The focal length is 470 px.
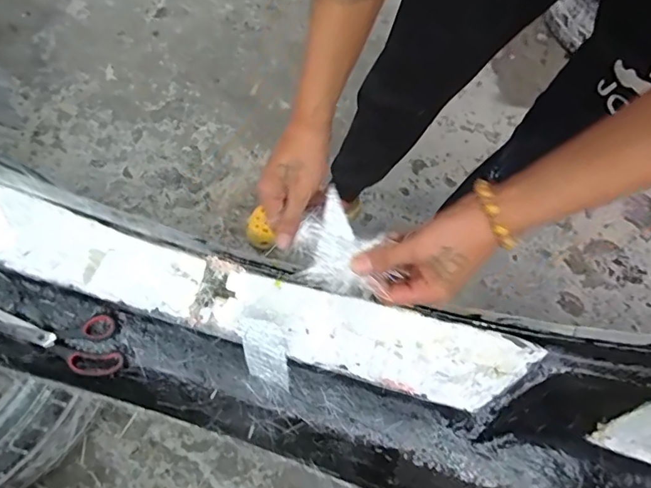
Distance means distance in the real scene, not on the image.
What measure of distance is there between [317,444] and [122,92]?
1.005 meters

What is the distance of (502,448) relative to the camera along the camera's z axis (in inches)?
25.87

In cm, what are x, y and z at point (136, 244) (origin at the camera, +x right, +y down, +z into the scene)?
(-28.2, 0.1, 67.1)

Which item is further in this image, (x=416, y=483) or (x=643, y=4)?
(x=416, y=483)

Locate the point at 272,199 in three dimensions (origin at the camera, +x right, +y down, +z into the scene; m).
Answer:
(-0.055, -0.045, 0.468)

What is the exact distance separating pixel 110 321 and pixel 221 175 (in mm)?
522

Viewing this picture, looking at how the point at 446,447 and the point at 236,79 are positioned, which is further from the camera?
the point at 236,79

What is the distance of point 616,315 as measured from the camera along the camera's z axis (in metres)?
1.056

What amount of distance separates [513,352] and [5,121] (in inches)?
49.10

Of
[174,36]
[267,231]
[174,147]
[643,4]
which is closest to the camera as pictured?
[643,4]

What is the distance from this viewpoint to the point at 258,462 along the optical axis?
86.7cm

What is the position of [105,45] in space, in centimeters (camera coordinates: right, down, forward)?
(-59.7, -53.8, 122.4)

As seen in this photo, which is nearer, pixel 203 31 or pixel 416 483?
pixel 416 483

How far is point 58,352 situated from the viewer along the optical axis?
65.8 centimetres

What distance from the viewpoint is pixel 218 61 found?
127.0 cm

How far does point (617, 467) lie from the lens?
0.604 m

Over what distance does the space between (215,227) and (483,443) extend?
0.689 m

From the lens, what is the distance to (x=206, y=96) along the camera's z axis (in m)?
1.214

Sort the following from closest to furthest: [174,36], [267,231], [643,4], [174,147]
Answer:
1. [643,4]
2. [267,231]
3. [174,147]
4. [174,36]

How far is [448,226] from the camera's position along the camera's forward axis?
40.9 centimetres

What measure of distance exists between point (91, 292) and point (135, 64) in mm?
828

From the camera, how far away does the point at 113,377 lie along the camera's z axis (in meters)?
0.662

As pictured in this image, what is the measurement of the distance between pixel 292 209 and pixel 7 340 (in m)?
0.506
